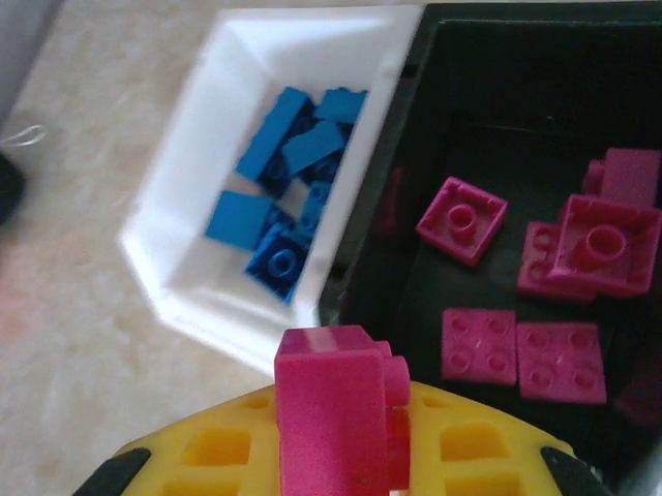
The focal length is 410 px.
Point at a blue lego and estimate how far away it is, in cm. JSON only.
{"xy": [242, 217], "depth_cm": 24.1}
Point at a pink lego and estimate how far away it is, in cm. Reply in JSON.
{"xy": [462, 219], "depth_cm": 20.4}
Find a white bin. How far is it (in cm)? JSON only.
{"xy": [261, 51], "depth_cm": 23.7}
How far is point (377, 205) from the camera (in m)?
0.160
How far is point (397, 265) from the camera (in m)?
0.200
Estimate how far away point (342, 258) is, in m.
0.158
